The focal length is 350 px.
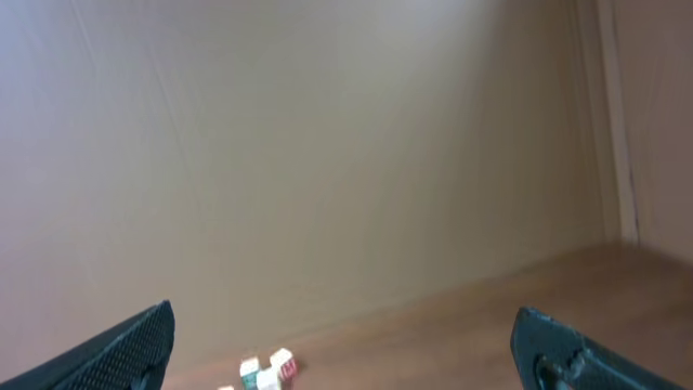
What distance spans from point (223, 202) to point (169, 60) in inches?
9.97

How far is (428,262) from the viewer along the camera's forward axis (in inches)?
26.84

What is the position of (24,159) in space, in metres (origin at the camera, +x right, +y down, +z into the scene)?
(-0.547, -0.059, 0.598)

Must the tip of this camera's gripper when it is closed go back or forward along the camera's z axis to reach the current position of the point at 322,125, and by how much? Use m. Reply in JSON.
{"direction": "forward", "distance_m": 0.521}

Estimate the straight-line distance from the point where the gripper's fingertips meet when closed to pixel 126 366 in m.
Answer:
0.051

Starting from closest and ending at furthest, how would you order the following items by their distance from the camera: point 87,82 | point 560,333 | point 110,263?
1. point 560,333
2. point 87,82
3. point 110,263

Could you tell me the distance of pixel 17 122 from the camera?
0.585 meters

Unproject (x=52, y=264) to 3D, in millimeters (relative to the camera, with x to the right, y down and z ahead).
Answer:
(-533, 130, 638)

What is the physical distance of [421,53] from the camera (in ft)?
1.970

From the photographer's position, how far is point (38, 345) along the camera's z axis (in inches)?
26.35

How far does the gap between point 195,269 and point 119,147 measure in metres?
0.252

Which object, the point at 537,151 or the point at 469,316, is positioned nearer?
the point at 469,316

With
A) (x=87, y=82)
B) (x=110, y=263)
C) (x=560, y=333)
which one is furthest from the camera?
(x=110, y=263)

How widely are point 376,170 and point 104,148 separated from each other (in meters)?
0.475

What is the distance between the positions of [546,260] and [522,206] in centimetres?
12.6

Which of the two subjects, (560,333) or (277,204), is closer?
(560,333)

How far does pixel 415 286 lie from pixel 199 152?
47.4cm

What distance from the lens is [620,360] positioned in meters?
0.065

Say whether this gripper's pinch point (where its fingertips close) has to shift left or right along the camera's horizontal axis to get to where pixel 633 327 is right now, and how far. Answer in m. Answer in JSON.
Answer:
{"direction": "right", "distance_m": 0.398}

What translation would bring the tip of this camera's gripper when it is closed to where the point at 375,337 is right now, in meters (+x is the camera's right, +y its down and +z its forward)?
(0.057, 0.219, 0.526)

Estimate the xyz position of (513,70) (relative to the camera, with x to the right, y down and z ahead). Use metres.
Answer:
(0.302, -0.217, 0.616)

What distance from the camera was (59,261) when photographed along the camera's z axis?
2.094 feet

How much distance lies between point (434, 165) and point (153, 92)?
50.4cm

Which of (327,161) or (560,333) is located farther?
(327,161)

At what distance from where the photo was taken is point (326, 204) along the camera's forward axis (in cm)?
64.5

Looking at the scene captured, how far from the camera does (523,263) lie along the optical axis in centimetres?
69.5

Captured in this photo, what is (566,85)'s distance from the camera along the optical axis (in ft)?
2.056
